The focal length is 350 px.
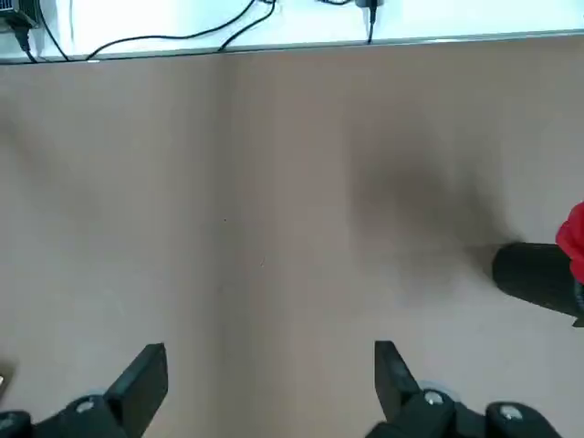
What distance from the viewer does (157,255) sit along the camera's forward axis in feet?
2.06

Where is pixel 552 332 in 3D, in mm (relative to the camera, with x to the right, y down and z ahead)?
(451, 195, 610)

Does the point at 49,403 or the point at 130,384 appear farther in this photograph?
the point at 49,403

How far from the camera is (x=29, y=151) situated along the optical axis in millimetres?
640

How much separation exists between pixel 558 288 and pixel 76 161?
0.78 meters

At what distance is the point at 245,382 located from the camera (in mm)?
617

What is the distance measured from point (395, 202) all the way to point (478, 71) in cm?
27.9

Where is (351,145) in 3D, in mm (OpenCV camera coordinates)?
(104, -133, 628)

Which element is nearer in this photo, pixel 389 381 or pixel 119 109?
pixel 389 381

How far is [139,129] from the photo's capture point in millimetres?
637

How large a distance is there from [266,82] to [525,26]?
476 mm

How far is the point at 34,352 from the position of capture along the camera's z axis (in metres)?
0.63

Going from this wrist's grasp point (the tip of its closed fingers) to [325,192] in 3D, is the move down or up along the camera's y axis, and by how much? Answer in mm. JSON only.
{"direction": "up", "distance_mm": 103}

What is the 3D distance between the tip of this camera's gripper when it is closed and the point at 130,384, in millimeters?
63

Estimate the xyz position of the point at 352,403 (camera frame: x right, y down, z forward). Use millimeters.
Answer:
(104, 320, 612)

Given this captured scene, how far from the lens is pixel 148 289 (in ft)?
2.06

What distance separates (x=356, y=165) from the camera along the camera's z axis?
24.66 inches

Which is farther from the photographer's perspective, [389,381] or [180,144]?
[180,144]

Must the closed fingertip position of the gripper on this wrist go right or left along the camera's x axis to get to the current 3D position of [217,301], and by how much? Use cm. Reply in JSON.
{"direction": "left", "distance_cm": 12.5}

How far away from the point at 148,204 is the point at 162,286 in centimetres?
14.7

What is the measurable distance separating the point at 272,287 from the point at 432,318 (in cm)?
28.6

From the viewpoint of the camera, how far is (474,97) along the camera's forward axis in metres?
0.63

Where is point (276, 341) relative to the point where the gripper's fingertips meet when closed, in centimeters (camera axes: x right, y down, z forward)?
(-2.2, 15.8, 46.3)

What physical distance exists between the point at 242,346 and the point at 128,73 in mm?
535

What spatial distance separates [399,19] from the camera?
63.9 cm
